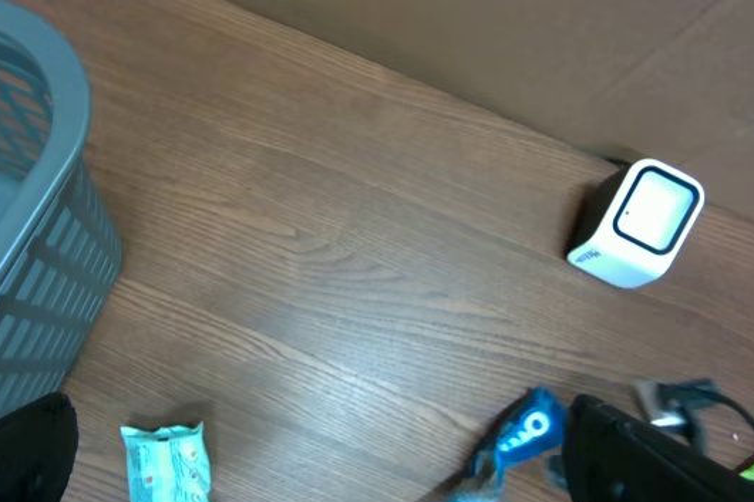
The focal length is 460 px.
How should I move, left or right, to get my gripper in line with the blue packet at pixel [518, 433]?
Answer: right
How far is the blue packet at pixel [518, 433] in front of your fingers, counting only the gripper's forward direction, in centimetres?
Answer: 26.7 cm
